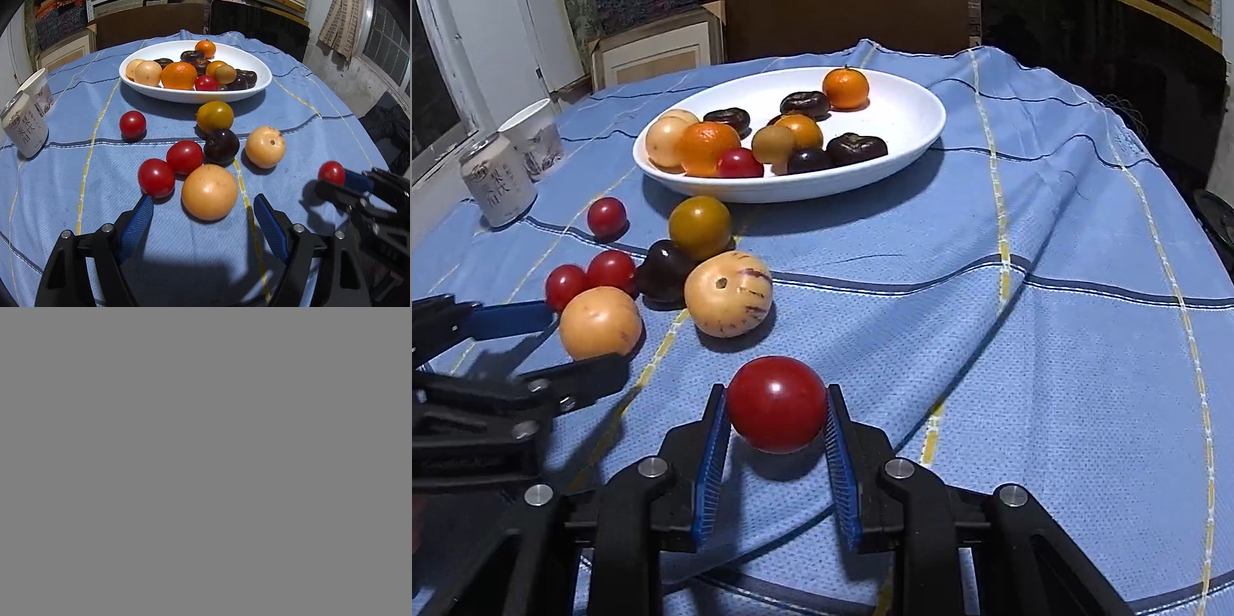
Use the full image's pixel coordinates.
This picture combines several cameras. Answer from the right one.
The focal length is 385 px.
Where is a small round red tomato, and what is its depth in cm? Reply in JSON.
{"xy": [776, 405], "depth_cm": 10.3}
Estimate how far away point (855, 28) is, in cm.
99.2
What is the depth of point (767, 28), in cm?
107.1
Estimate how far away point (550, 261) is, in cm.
25.6
